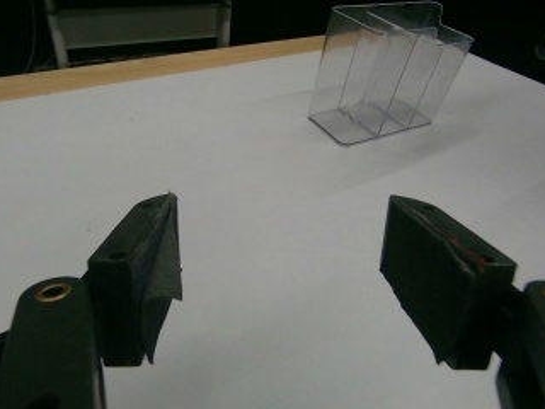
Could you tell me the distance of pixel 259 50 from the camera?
0.543 m

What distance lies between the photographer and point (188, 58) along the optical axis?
1.615 ft

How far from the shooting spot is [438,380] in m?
0.191

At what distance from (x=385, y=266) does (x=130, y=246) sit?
2.57 inches

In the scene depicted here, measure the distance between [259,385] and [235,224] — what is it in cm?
10.7

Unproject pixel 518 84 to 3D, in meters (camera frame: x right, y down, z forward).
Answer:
(0.332, -0.163, 0.523)

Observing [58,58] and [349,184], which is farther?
[58,58]

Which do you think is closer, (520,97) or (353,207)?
(353,207)

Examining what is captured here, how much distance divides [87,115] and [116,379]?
0.243m

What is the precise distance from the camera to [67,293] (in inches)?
2.61

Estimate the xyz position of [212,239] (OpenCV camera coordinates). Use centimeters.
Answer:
(-3.9, 2.3, 23.6)

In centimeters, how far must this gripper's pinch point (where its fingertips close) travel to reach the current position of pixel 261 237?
13.1

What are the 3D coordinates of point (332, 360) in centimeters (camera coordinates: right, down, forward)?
(3.0, 7.9, 19.0)

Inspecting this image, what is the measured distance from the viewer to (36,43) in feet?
4.769

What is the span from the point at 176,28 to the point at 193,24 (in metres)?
0.082

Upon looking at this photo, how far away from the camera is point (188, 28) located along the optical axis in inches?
64.47

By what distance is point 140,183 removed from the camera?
0.866 feet

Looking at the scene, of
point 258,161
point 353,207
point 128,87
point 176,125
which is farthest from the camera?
point 128,87

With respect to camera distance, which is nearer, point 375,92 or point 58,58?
point 375,92

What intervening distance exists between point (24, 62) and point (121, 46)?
414mm

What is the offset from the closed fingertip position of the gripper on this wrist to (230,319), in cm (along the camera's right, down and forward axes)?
(-2.4, 5.4, 8.3)

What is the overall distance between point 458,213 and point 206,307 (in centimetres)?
20.9

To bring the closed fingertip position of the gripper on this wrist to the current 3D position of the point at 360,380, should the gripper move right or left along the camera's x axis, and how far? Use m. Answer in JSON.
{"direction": "right", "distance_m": 0.042}

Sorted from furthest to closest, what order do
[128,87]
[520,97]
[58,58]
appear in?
[58,58] > [520,97] > [128,87]

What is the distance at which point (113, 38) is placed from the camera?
1.495 meters

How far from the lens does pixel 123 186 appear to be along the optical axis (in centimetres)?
25.9

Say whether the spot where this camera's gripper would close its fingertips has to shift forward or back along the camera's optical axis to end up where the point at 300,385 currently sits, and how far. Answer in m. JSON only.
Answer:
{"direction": "forward", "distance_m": 0.063}
